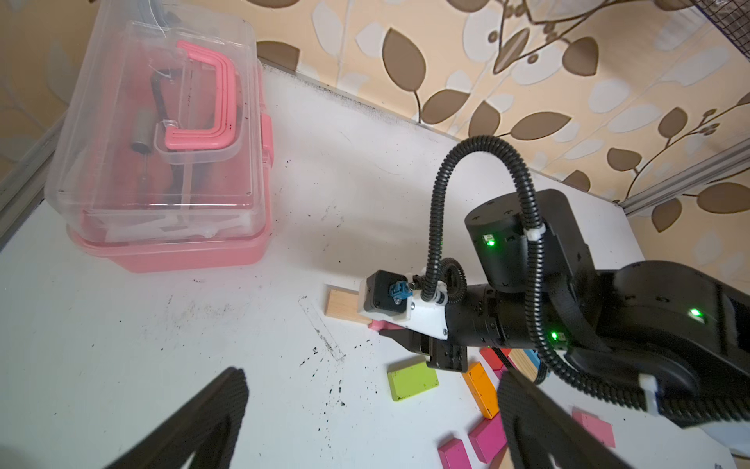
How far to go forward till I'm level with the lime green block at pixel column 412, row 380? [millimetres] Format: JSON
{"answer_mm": 146}

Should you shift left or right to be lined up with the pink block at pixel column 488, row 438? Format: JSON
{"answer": "right"}

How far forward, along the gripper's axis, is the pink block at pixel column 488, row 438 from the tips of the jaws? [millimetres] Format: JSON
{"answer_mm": 118}

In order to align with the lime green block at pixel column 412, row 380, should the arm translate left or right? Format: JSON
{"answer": "right"}

